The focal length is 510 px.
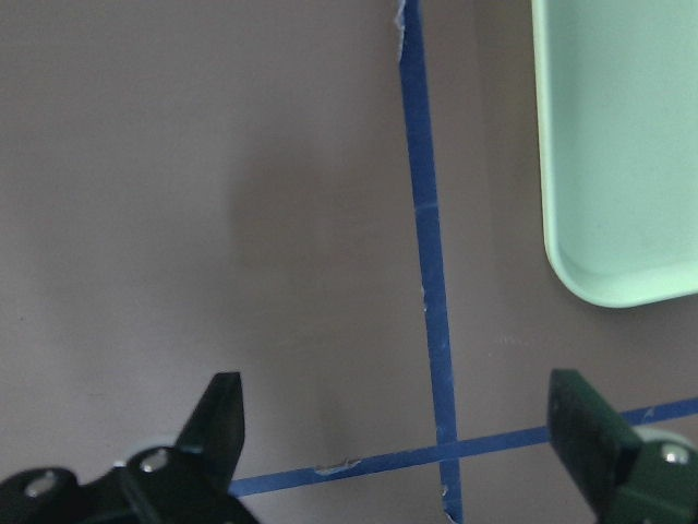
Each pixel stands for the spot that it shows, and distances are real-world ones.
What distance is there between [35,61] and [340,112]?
10.7 cm

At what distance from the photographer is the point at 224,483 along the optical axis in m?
0.126

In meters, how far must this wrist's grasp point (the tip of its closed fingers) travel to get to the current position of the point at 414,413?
0.084

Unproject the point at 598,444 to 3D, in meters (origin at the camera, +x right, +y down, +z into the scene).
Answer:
(0.054, 0.041, 0.114)

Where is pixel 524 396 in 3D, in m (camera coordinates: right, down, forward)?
(0.078, 0.064, 0.238)

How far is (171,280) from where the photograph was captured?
205 mm

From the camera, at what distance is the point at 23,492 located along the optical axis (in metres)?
0.089

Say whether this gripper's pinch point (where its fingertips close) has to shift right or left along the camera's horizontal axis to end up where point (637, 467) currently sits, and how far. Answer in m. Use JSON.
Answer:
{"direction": "right", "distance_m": 0.042}

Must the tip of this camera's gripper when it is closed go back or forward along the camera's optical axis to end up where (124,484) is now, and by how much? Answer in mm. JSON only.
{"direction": "back", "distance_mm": 66}

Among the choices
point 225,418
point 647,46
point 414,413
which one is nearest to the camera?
point 225,418

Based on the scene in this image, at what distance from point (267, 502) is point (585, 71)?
234 mm

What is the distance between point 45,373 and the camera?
0.699 ft

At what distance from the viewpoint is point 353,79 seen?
0.187m

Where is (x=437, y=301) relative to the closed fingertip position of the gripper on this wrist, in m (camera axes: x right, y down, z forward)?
(0.023, -0.021, 0.059)

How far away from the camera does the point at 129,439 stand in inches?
8.91

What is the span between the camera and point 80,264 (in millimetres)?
200

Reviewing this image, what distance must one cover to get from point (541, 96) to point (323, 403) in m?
0.156

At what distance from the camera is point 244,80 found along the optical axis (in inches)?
7.23

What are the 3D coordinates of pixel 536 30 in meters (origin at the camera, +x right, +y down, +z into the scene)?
(0.064, -0.083, 0.184)

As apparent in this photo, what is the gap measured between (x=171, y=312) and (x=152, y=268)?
0.020 metres

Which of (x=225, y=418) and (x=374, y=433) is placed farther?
(x=374, y=433)

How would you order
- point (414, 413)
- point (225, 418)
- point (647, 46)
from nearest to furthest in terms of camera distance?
point (225, 418)
point (647, 46)
point (414, 413)

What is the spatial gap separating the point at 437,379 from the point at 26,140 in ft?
0.622

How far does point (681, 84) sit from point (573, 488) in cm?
19.5

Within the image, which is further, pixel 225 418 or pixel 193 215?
pixel 193 215

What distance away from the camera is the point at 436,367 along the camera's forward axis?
9.01 inches

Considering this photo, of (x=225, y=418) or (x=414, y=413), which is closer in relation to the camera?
(x=225, y=418)
